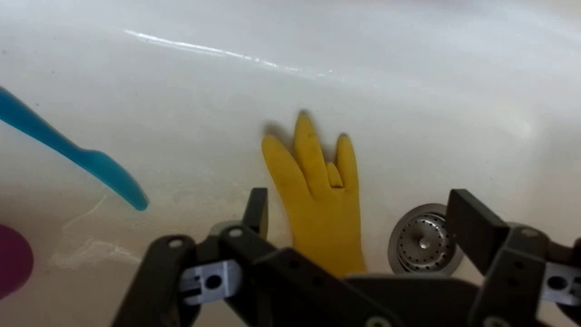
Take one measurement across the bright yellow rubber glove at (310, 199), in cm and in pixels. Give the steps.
True size ≈ 8.8 cm
Edges: (285, 208), (358, 184)
Size in the image = √((358 - 285)² + (208 - 184)²) = 77 px
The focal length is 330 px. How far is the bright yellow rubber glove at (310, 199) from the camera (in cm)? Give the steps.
Distance from the camera = focal length · true size / size in the image = 330 · 8.8 / 77 = 37.7 cm
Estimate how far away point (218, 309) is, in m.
0.372
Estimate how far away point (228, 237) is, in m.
0.112
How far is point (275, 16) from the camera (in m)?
0.334
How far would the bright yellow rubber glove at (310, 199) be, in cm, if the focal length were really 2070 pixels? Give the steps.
Distance from the camera = focal length · true size / size in the image = 2070 · 8.8 / 77 = 236.6 cm
